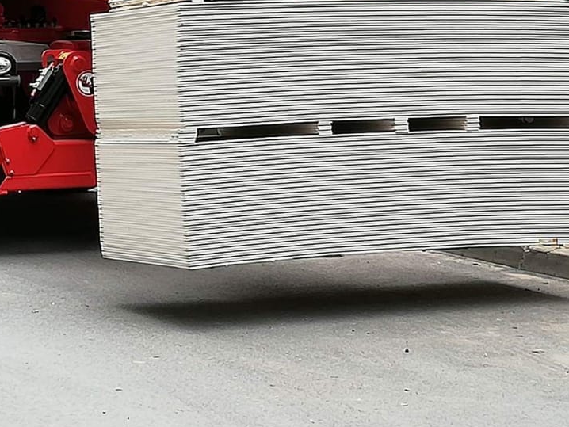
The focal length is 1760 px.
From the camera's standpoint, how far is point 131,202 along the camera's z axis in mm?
9756

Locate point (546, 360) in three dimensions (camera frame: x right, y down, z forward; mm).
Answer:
(1269, 711, 8584)

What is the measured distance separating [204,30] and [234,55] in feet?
0.71

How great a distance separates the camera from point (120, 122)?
9.83 metres

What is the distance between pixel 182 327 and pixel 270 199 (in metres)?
0.83

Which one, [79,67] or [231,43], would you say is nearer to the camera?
[231,43]

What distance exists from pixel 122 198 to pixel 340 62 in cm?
144

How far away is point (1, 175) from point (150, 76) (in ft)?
7.75

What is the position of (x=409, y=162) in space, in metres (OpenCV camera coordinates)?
(0.69, -0.28, 9.77)

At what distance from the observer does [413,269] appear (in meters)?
11.7

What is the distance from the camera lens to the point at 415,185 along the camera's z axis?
9.78m

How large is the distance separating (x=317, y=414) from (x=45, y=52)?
17.4 feet

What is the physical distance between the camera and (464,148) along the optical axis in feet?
32.5

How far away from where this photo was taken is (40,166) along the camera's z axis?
1153 centimetres

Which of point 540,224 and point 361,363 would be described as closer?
point 361,363

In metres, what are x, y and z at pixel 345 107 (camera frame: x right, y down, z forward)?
(0.33, -0.58, 9.62)

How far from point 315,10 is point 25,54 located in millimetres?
3297

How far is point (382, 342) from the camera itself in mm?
8979

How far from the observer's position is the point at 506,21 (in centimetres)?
999

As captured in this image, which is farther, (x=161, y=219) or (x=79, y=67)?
(x=79, y=67)

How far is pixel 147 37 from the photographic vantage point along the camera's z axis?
9495 millimetres
